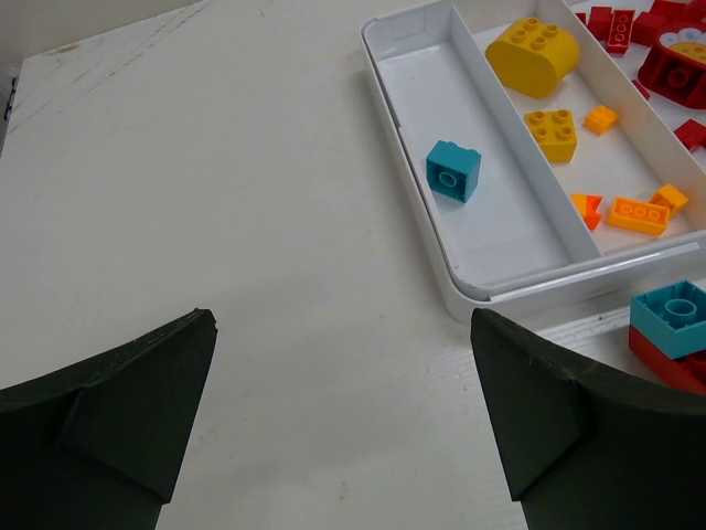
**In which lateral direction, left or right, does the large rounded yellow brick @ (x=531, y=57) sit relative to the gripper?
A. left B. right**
B.

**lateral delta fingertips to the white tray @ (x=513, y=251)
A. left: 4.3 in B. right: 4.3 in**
B.

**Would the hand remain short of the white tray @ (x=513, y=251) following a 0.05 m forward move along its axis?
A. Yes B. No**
A.

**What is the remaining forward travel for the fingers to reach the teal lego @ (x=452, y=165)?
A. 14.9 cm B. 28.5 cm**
A.

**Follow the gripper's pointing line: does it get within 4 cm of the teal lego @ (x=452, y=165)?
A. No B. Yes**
A.

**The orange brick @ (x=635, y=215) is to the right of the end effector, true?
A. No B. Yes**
B.

